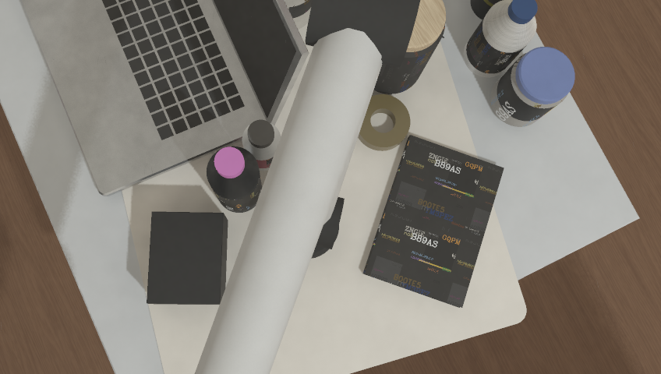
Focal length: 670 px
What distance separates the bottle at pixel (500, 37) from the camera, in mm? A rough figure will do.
Approx. 785 millimetres
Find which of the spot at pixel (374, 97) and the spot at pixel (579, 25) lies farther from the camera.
The spot at pixel (579, 25)
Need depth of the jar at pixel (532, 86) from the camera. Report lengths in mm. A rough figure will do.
Approx. 779 millimetres
